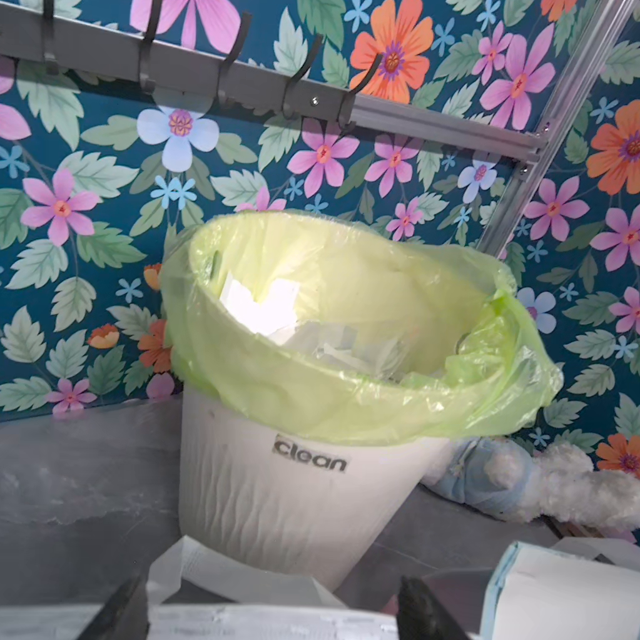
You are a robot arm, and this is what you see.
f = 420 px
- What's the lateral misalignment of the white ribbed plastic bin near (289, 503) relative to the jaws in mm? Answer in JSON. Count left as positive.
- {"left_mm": -8}
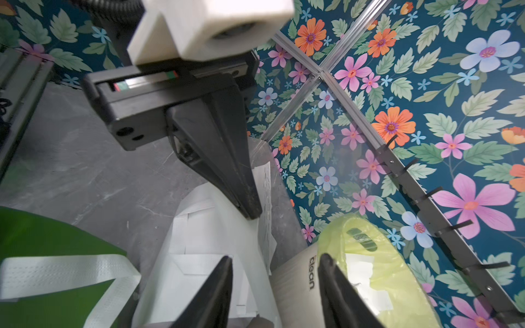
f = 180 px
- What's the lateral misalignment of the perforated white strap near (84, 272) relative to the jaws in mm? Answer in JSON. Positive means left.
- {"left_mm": 173}
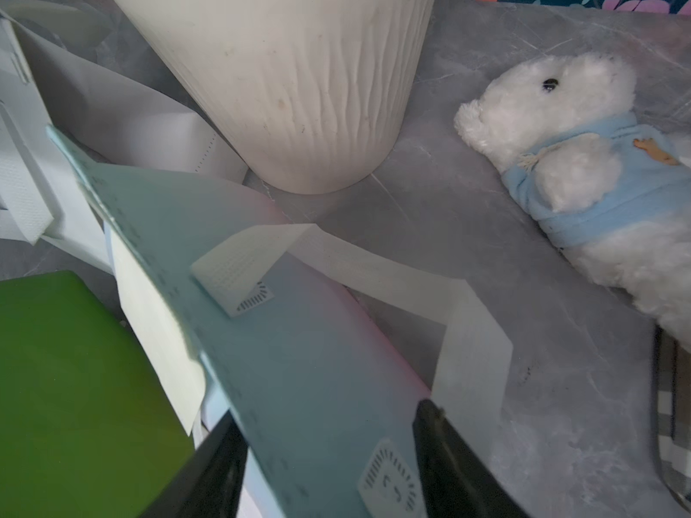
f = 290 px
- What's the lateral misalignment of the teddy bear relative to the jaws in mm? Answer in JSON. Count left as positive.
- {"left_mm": -179}
